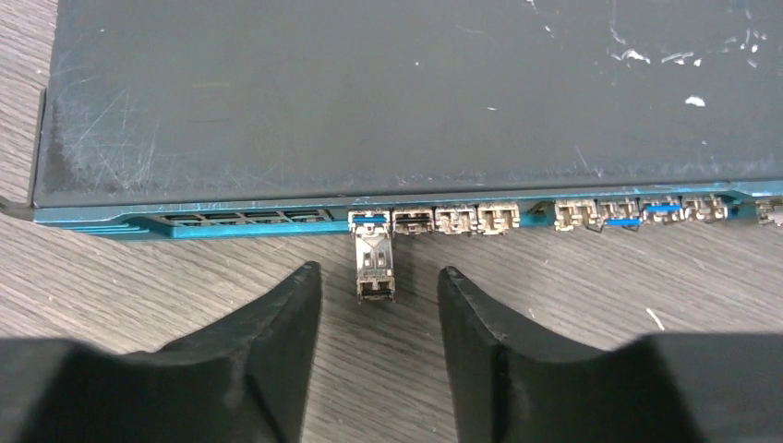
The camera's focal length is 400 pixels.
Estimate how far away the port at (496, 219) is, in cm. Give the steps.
Actual size ≈ 1.4 cm
Edge pixels: (477, 219), (520, 219)
Size in the image = 520 - 477 = 43 px
Depth = focal length · actual size / size in the image = 400 · 1.4 / 43 = 13.0 cm
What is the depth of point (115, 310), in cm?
16.0
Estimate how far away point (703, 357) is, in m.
0.034
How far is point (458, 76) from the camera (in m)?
0.129
